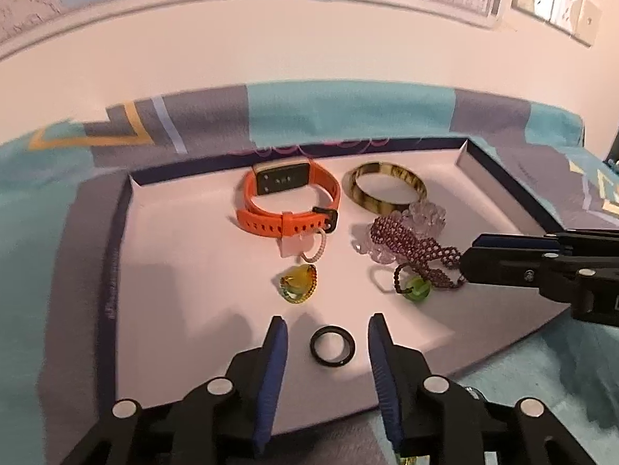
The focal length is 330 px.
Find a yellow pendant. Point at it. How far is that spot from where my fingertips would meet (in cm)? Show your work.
Where the fingertips would meet: pixel (325, 326), depth ≈ 13.1 cm
Yellow pendant: pixel (298, 283), depth ≈ 17.0 cm
Ahead = object depth − fingertip depth = 17.0 − 13.1 = 3.9 cm
Right of the fingertips ≈ -1.4 cm
Down from the fingertips ≈ -1.3 cm
Straight-line distance = √(ahead² + right² + down²) = √(3.9² + (-1.4)² + (-1.3)²) = 4.3 cm
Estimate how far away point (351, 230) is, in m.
0.216
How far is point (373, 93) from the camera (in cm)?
32.9
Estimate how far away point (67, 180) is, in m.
0.245
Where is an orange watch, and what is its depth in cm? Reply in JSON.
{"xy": [275, 176], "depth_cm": 22.5}
